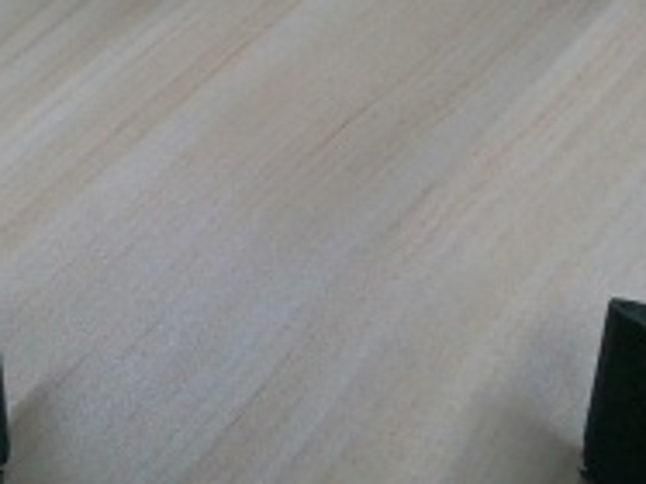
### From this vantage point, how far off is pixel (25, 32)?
0.139 m.

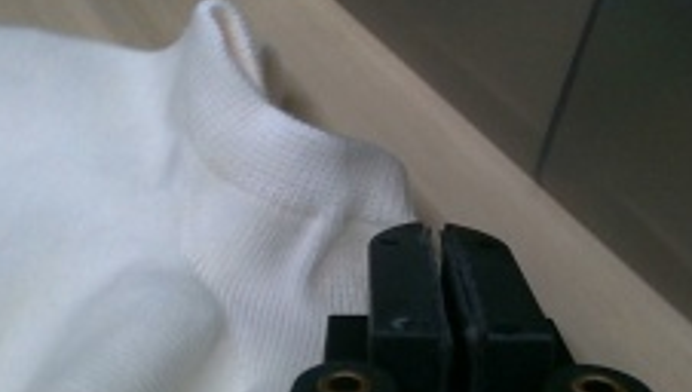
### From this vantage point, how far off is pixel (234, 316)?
0.091 m.

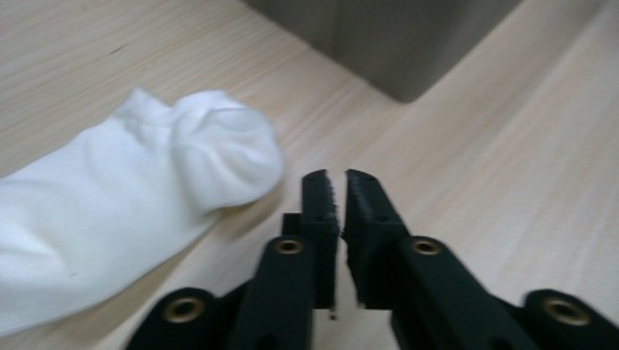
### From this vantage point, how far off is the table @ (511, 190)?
0.158 m.

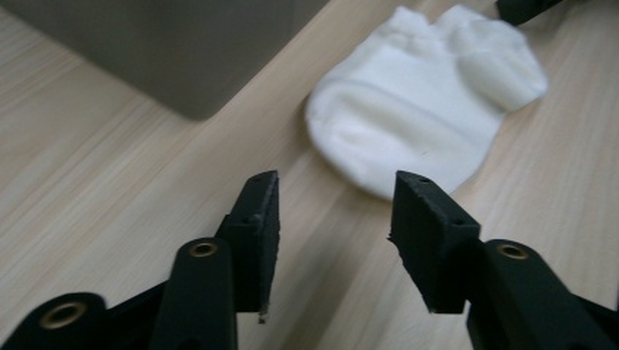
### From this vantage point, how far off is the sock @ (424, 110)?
0.151 m.

